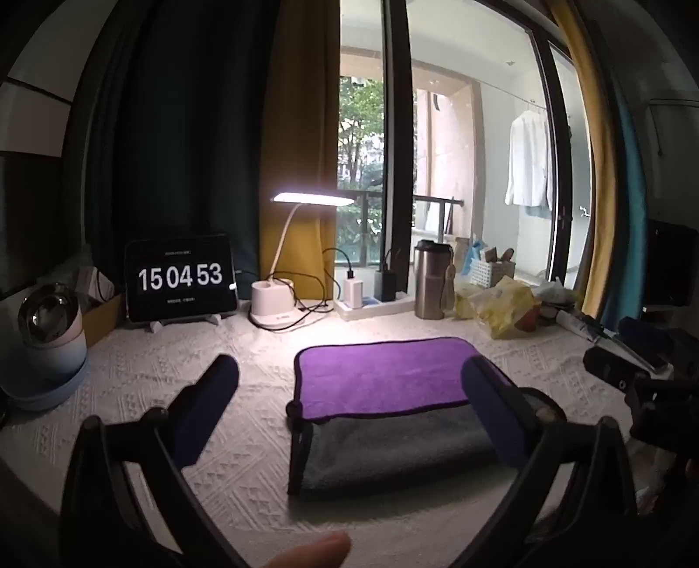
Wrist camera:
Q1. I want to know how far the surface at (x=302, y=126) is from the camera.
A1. The depth is 48.4 cm.

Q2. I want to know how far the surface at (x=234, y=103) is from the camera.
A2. The depth is 45.0 cm.

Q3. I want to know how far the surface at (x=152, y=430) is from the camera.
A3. The depth is 5.5 cm.

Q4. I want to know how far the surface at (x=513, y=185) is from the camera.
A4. The depth is 170.2 cm.

